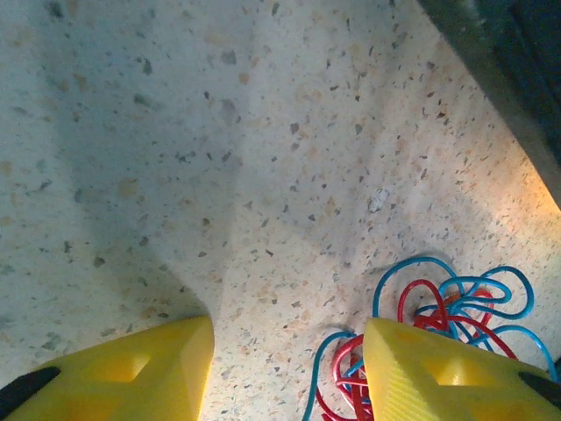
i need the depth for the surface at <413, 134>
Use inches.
4.0 in
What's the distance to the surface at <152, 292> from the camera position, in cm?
7.9 cm
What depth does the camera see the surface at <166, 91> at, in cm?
6.3 cm
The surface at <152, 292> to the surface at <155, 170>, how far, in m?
0.030 m
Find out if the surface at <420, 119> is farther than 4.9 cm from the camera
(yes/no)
Yes
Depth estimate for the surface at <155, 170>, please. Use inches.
2.7 in
